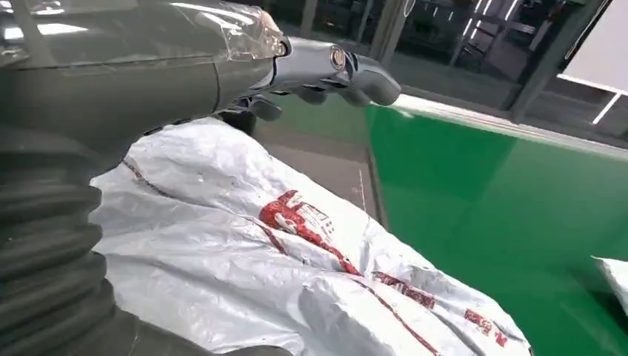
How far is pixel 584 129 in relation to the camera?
271.7 centimetres

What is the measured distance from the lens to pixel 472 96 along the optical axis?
276.6cm

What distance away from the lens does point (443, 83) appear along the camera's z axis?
2.74 m

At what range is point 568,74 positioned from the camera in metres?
2.30

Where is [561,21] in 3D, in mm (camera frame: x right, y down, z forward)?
(1809, -1177, 2338)

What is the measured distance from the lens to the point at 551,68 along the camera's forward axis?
2.47 m

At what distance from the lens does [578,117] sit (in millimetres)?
2686

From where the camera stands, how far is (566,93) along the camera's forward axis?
2.59 meters

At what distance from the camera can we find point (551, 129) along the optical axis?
9.074 feet

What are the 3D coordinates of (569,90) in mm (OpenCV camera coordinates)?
(2052, -729, 2573)

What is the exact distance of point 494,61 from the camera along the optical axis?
257.5 cm

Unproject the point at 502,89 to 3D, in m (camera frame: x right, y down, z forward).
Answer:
(1.565, -0.771, 2.687)
